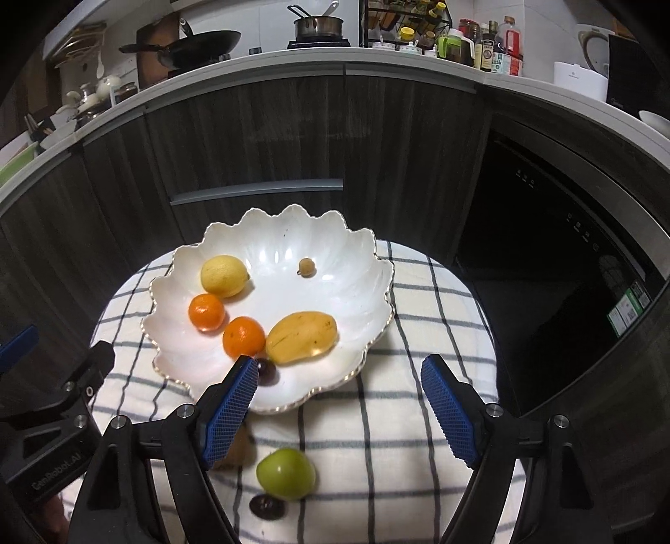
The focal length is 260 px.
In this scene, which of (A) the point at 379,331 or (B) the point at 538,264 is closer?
(A) the point at 379,331

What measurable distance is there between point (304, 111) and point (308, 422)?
67.3 centimetres

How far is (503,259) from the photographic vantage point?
572 millimetres

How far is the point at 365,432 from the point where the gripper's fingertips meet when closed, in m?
0.14

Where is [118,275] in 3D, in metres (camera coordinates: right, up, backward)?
(-0.971, 0.052, -0.828)

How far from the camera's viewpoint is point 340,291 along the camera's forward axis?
32.6cm

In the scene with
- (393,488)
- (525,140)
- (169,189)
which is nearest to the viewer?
(393,488)

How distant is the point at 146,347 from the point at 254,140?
1.926ft

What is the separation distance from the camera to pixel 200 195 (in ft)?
2.32

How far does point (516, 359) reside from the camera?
0.52 m

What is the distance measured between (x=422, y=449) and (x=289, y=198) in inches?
28.37

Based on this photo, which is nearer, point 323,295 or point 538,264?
point 323,295

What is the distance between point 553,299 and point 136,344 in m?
0.72

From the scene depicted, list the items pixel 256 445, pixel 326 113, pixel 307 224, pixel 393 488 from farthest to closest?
pixel 326 113
pixel 307 224
pixel 256 445
pixel 393 488

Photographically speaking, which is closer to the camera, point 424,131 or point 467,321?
point 467,321

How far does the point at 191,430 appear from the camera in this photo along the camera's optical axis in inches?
2.48

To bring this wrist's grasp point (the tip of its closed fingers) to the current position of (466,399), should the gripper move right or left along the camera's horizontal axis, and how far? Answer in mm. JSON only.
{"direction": "right", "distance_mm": 44}

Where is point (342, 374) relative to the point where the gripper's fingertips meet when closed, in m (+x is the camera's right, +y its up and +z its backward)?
(0.002, -0.035, -0.077)

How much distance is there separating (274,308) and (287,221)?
13.4 centimetres

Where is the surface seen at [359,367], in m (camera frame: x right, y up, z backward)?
(0.016, -0.061, -0.192)

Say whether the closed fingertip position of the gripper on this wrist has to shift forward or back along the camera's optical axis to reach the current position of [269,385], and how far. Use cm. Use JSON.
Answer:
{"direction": "forward", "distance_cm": 10.7}

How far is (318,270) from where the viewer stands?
35.1cm

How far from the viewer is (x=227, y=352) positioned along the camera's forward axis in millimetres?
245

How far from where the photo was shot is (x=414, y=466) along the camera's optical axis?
19.0 centimetres

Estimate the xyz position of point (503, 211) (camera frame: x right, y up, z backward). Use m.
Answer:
(0.420, 0.196, -0.541)

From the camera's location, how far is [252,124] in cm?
56.7

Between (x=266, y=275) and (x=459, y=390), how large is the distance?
312 mm
